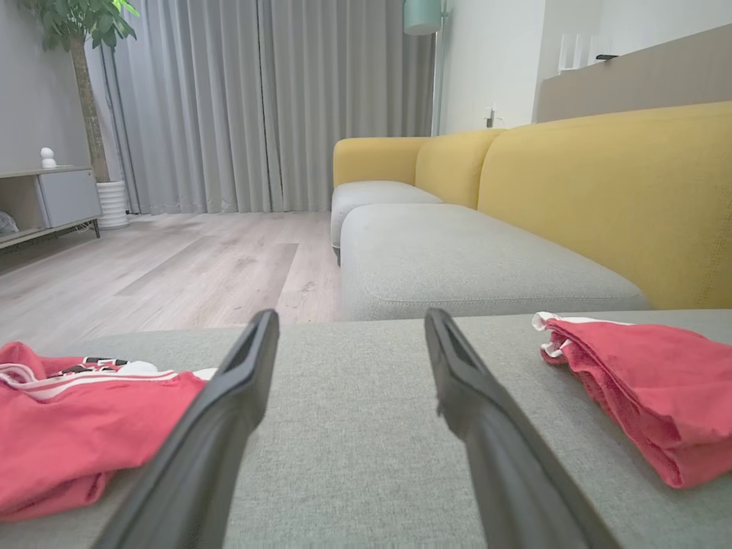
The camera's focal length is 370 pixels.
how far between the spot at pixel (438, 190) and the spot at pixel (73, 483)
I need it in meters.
Best guess: 2.18 m.

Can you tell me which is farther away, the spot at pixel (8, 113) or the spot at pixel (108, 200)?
The spot at pixel (108, 200), it's more distant.

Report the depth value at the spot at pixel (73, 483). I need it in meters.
Looks like 0.20 m.

